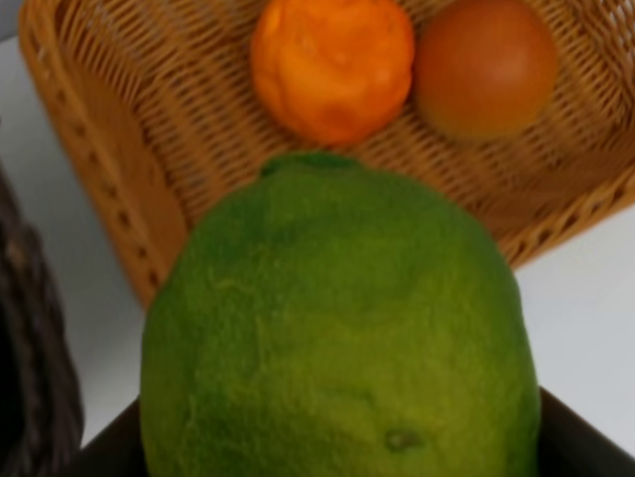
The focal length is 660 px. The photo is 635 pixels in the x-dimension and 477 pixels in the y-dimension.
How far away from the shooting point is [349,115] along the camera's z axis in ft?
0.976

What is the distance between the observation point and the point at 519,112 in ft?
0.994

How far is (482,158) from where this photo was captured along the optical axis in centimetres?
32.9

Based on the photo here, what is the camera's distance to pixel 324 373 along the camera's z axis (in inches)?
2.98

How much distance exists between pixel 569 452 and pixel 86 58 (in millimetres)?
258

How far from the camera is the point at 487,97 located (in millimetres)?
298

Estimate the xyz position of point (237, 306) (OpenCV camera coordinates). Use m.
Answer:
(-0.010, 0.008, 0.080)

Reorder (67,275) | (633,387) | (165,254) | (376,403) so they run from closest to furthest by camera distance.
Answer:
1. (376,403)
2. (165,254)
3. (67,275)
4. (633,387)

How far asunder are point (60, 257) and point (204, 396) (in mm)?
233

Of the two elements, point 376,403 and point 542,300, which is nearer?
point 376,403

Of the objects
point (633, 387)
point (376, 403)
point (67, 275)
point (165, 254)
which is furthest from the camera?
point (633, 387)

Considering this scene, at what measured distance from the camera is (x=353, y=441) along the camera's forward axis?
0.074 meters

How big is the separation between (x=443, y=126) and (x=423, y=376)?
252 millimetres

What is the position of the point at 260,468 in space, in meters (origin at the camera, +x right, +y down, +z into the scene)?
(-0.007, 0.026, 0.076)

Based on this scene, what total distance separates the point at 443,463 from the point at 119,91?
10.71 inches

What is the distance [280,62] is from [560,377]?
193mm

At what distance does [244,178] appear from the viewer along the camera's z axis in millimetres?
314

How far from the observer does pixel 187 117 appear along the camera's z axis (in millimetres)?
319

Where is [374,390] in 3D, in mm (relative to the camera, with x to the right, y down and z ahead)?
(7, 17, 76)

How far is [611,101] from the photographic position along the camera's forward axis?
34.0 cm

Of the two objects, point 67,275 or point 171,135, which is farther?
point 171,135

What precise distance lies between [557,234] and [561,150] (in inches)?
3.32

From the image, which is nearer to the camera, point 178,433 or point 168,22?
point 178,433
